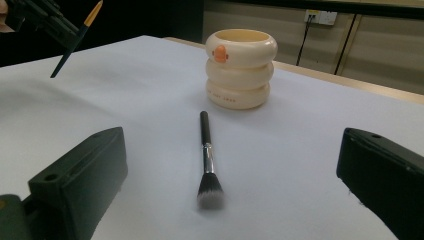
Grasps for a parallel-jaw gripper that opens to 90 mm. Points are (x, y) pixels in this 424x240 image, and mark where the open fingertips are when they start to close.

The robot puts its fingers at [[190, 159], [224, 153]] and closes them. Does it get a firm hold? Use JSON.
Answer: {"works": true}

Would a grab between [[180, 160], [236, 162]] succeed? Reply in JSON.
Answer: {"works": true}

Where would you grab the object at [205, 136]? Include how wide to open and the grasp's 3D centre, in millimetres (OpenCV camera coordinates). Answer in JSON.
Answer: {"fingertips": [[193, 150], [221, 149]], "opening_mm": 32, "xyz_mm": [-5, 36, 250]}

